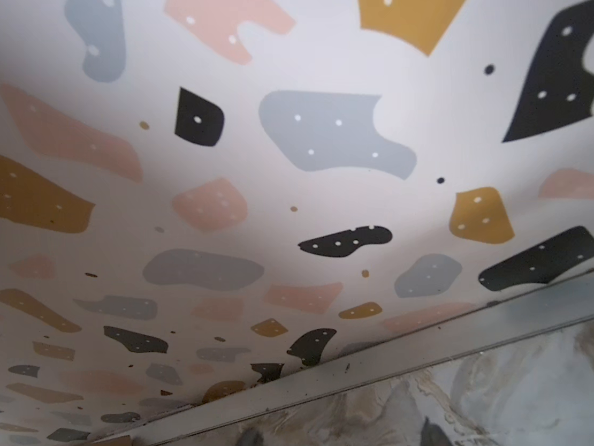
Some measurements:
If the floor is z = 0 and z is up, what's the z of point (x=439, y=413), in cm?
It's 0.0 centimeters up.
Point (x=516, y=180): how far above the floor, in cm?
It's 6.3 centimeters up.
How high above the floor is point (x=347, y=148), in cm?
Its height is 11.5 centimeters.
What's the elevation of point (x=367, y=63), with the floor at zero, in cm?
Its height is 13.6 centimeters.
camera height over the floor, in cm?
The camera is at 18.8 centimeters.
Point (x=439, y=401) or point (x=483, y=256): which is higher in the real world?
It's point (x=483, y=256).
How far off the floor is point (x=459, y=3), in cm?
Its height is 13.4 centimeters.
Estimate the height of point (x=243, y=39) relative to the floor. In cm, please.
It's 16.3 centimeters up.
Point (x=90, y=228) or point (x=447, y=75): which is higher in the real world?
Point (x=90, y=228) is higher.
